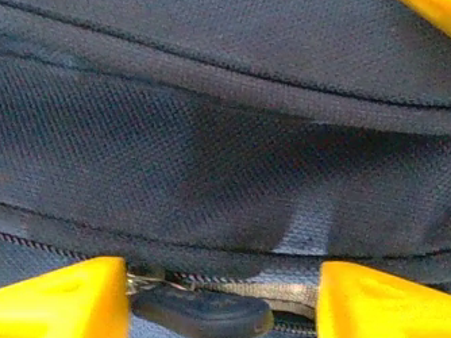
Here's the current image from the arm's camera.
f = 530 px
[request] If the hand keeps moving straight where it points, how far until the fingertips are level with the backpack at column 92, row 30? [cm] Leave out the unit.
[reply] 1.3
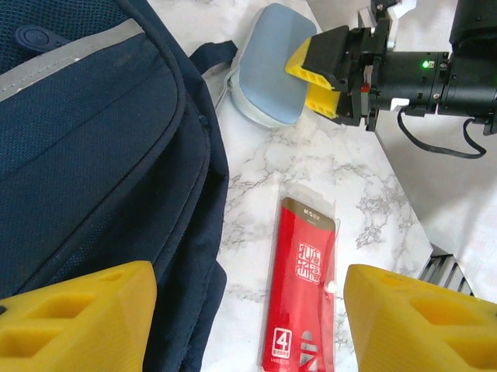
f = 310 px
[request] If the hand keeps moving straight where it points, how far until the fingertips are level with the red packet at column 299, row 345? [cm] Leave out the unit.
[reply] 9.5
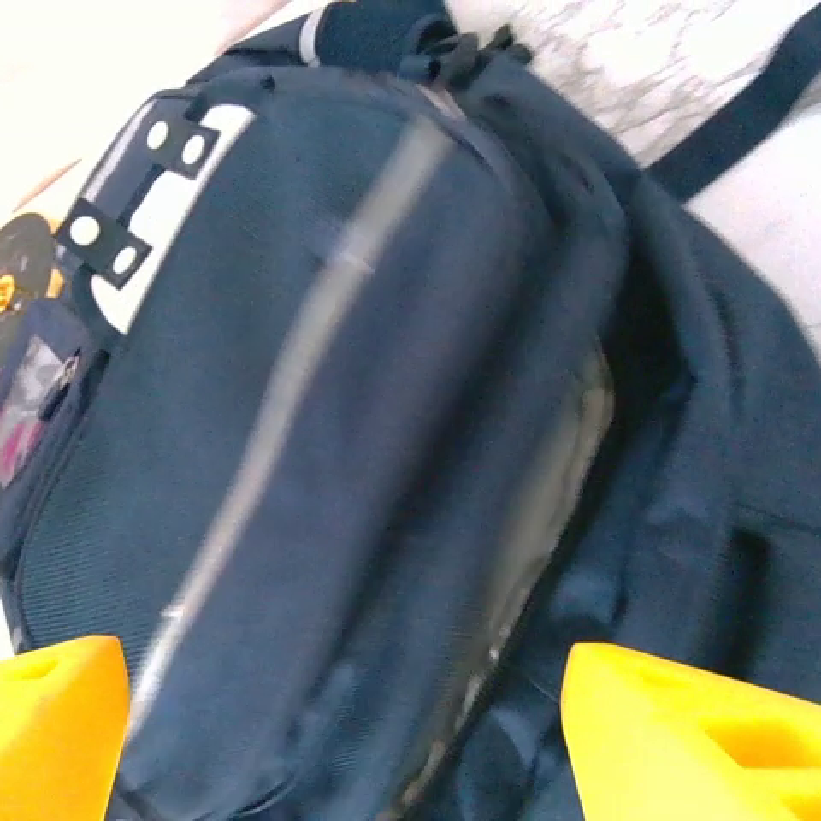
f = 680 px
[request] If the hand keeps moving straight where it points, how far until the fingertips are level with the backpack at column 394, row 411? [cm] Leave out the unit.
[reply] 10.4
